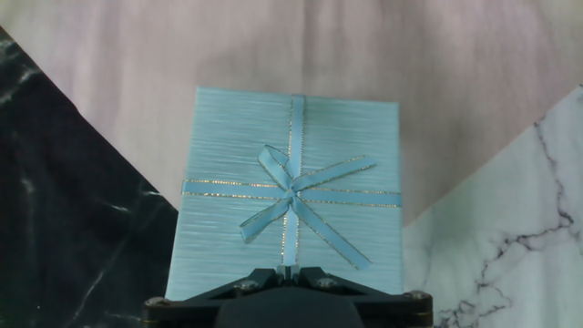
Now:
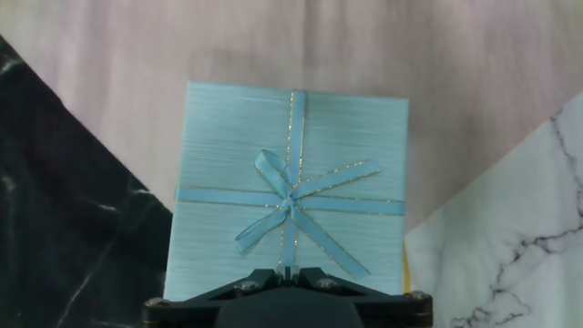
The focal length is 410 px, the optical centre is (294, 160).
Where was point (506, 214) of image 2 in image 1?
[491, 214]
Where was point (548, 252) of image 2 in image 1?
[530, 249]
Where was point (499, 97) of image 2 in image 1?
[485, 105]
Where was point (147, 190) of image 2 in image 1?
[156, 192]
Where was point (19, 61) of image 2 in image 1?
[37, 70]
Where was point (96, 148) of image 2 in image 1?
[109, 153]
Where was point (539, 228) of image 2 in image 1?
[521, 227]
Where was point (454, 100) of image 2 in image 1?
[442, 107]
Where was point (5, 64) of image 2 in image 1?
[23, 73]
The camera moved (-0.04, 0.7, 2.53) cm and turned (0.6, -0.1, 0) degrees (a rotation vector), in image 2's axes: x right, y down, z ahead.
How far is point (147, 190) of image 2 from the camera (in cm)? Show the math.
Same point in image 1: (156, 192)
Lens distortion: small
Without the rotation = (156, 192) rotated by (-0.6, 0.1, 0) degrees = (157, 196)
Parallax in x = 157 - 147 = 10 px
Pixels from centre = 157 - 294 = -137 px
Depth = (focal length * move right - pixels from centre * move ahead) / parallax = (410 * (-0.04) - (-137) * 2.53) / 10 = (-16.4 - (-346.61)) / 10 = 330.21 / 10 = 33.0 cm
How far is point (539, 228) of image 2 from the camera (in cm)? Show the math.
Same point in image 1: (521, 227)
Lens distortion: small
Without the rotation = (521, 227) rotated by (-0.6, 0.1, 0) degrees = (522, 231)
Parallax in x = 522 - 539 = -17 px
Pixels from centre = 522 - 294 = 228 px
Depth = (focal length * move right - pixels from centre * move ahead) / parallax = (410 * (-0.04) - 228 * 2.53) / (-17) = (-16.4 - 576.84) / (-17) = -593.24 / (-17) = 34.9 cm
